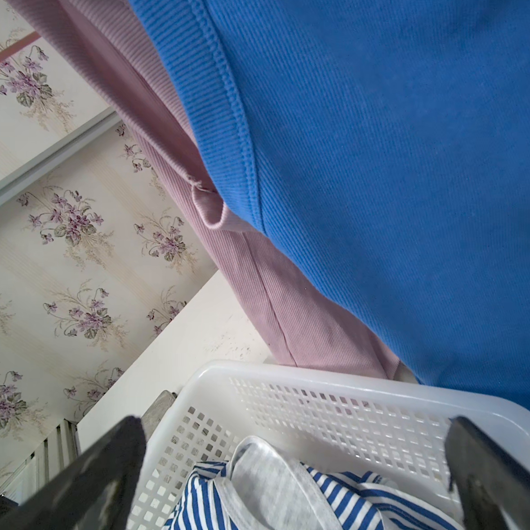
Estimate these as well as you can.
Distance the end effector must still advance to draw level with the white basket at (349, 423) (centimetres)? 12.2 centimetres.
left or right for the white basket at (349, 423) Right.
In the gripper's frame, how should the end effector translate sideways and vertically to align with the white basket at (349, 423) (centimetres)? 5.1 centimetres to the right / 15.7 centimetres down.
